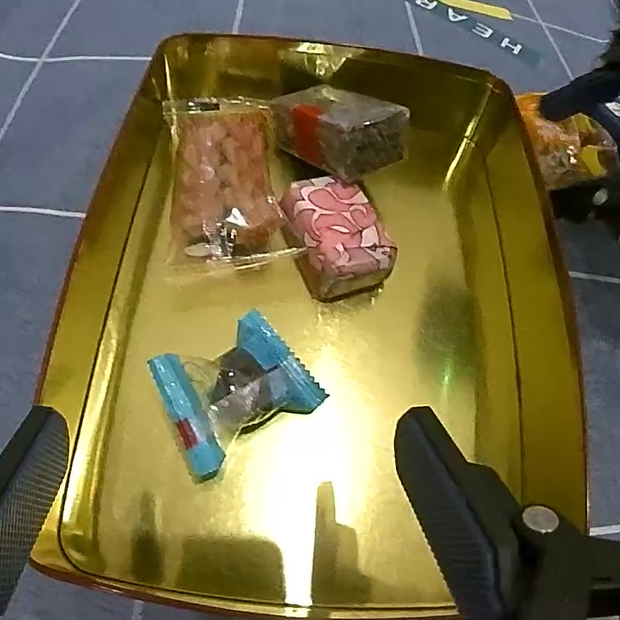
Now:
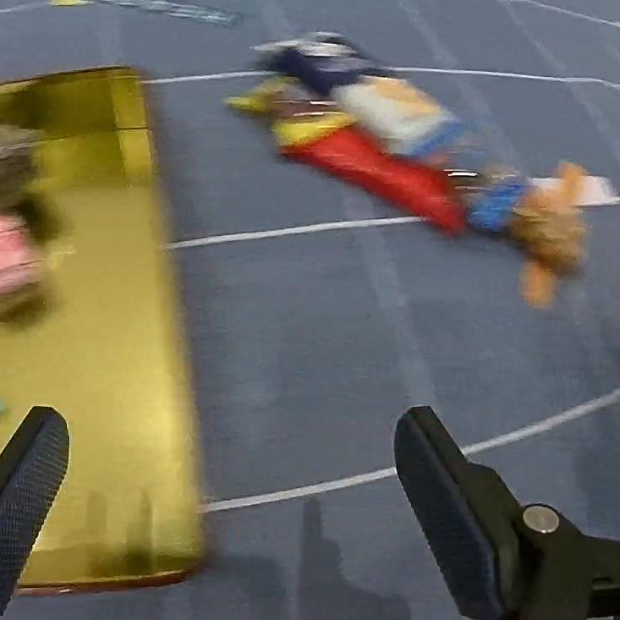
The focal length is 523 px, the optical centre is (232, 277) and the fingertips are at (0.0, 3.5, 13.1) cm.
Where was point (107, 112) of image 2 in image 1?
[447, 112]
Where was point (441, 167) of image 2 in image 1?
out of view
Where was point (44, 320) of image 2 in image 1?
[373, 313]
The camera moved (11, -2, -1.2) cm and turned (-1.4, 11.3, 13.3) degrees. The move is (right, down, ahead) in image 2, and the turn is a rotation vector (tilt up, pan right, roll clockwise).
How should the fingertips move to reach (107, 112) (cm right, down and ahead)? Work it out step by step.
Same point in image 1: (447, 112)
Lens distortion: too large to triangulate
Depth by eye ≈ 27.9 cm
Right of the camera ≈ -7.1 cm
Down from the camera ≈ -9.3 cm
Offset = (right, down, depth) - fingertips = (-7.1, -9.3, 27.9) - (0.0, 3.5, 13.1) = (-7.1, -12.8, 14.8) cm
Would the fingertips close on that exact spot? no
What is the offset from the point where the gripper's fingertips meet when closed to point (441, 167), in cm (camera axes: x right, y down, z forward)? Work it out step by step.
Same point in image 1: out of view, so can't triangulate
Depth by eye ≈ 26.3 cm
Right of the camera ≈ 11.3 cm
Down from the camera ≈ -6.0 cm
Offset = (right, down, depth) - fingertips = (11.3, -6.0, 26.3) - (0.0, 3.5, 13.1) = (11.3, -9.5, 13.2) cm
Would the fingertips close on that exact spot? no
